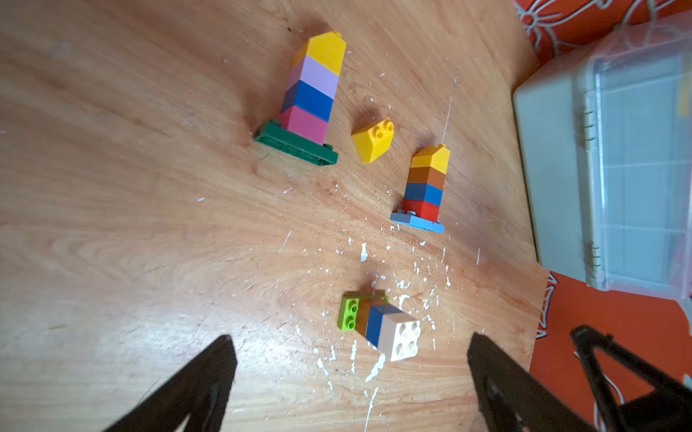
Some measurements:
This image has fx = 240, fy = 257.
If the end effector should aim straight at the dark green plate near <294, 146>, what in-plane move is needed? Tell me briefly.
Correction is 42 millimeters left and 44 millimeters up.
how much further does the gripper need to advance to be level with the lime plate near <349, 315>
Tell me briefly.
The lime plate near <349, 315>: 118 millimeters.
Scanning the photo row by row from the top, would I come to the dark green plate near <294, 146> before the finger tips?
Yes.
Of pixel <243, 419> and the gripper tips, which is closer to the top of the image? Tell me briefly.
The gripper tips are nearer the top of the image than pixel <243, 419>.
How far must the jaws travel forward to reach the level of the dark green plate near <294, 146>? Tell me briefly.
124 millimeters.
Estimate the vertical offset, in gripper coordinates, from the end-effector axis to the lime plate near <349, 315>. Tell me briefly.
It's 121 millimeters down in the gripper's frame.
